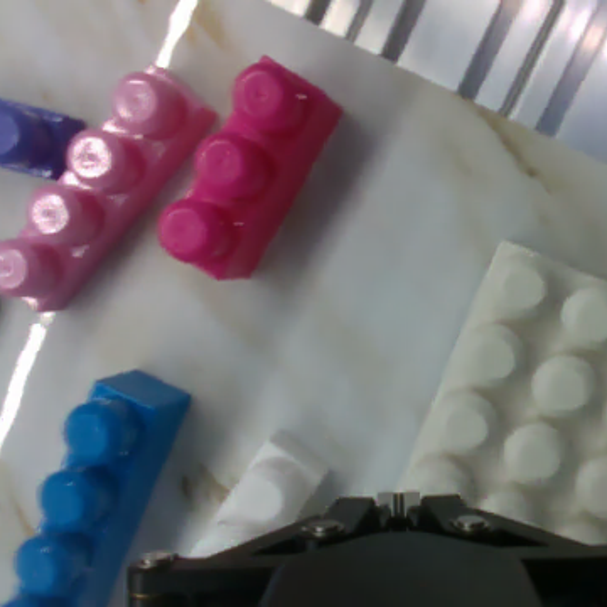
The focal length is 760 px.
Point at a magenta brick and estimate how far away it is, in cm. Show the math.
Position in the image: (221, 225)
Edge pixels: (195, 265), (299, 77)
Apparent size = √((299 - 195)² + (265 - 77)²) = 215 px
Actual size ≈ 8.8 cm
Depth = focal length × actual size / apparent size = 760 × 8.8 / 215 = 31.1 cm
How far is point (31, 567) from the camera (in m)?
0.332
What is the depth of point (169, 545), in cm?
37.9
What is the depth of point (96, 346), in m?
0.378
